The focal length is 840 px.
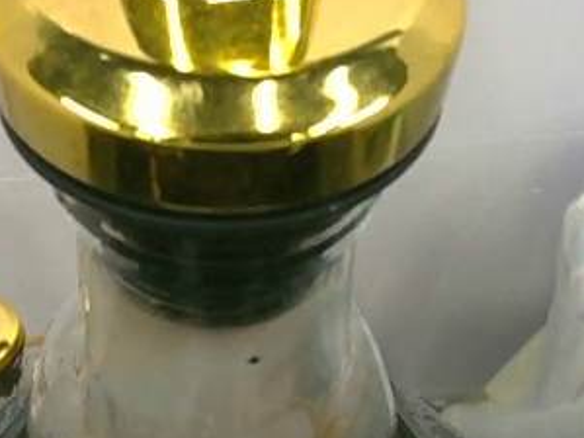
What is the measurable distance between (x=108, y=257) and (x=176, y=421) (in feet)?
0.088

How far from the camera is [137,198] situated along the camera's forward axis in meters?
0.073

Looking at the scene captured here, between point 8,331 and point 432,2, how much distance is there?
0.263 m

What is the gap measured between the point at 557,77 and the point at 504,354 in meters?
0.237

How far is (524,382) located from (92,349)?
0.449 meters

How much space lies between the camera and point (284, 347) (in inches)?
3.90

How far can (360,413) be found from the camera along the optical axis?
11.5cm

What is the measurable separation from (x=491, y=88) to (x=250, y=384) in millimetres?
366

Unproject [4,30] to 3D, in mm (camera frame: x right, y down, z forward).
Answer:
(-25, -16, 74)

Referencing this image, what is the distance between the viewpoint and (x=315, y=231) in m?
0.080

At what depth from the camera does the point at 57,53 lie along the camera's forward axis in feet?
0.234

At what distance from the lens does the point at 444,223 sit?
506 millimetres

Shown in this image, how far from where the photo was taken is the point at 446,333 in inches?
22.88

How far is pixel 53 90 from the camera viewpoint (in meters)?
0.071

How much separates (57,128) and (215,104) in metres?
0.014

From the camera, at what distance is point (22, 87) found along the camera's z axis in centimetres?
7.2

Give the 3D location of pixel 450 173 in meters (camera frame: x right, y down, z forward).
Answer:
(0.087, -0.024, 0.479)

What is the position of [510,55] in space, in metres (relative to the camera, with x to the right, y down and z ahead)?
(0.105, -0.078, 0.428)
